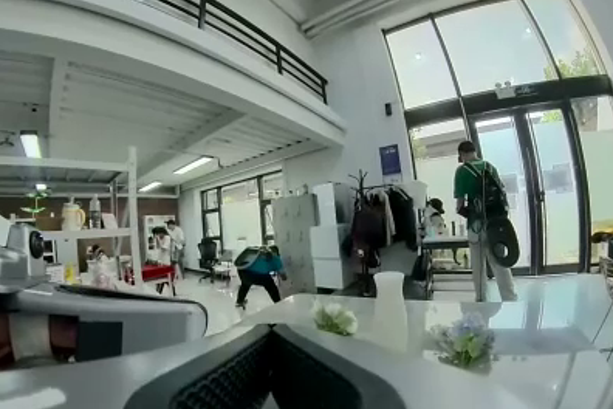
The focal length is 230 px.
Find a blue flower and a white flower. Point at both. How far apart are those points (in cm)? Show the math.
Blue flower: pixel (465, 341), depth ≈ 44.8 cm
White flower: pixel (333, 321), depth ≈ 70.5 cm
Difference in the image plane ≈ 29.1 cm
Depth difference = 70.5 - 44.8 = 25.7 cm
Straight-line distance = √(difference in the image plane² + depth difference²) = √(29.1² + 25.7²) = 38.8 cm
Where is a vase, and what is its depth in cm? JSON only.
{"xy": [389, 301], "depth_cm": 54.6}
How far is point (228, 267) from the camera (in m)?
5.253
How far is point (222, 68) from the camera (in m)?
1.998
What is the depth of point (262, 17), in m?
3.034
